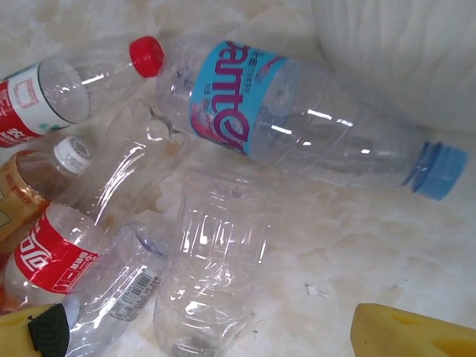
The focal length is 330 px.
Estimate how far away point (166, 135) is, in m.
0.261
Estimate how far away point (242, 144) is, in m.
0.216
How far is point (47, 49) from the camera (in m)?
0.376
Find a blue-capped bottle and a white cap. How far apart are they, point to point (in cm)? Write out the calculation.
Blue-capped bottle: pixel (301, 118), depth ~ 20.2 cm
White cap: pixel (74, 154), depth ~ 27.9 cm
Difference in the image plane ~ 17.1 cm
Depth difference = 27.9 - 20.2 = 7.7 cm
Distance = sqrt(difference in the image plane**2 + depth difference**2) = sqrt(17.1**2 + 7.7**2) = 18.8 cm
